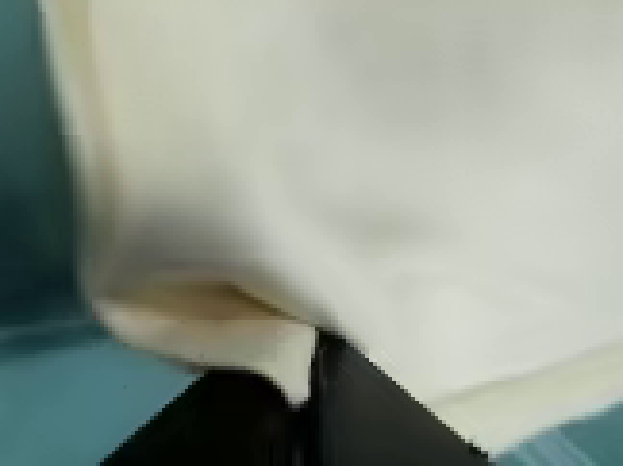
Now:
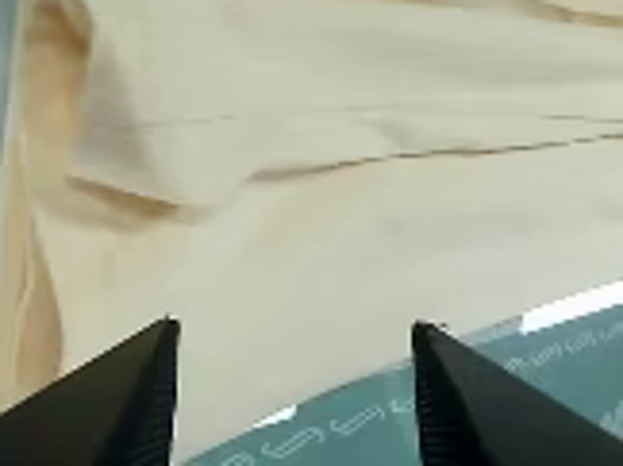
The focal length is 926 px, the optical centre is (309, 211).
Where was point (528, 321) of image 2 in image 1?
out of view
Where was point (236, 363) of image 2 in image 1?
out of view
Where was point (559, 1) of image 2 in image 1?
out of view
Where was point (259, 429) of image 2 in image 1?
out of view
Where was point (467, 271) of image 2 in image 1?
out of view
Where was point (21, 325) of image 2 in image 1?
out of view
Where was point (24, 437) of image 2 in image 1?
on the gripper
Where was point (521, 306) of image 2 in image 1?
out of view
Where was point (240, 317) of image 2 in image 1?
out of view
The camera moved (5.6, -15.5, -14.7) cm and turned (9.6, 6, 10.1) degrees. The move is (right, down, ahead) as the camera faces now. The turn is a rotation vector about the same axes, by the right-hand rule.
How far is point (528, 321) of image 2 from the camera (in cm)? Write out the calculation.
Same point in image 1: out of view, so can't triangulate
Estimated depth ≈ 42.5 cm
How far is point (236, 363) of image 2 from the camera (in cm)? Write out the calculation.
Same point in image 1: out of view, so can't triangulate
Estimated depth ≈ 29.4 cm
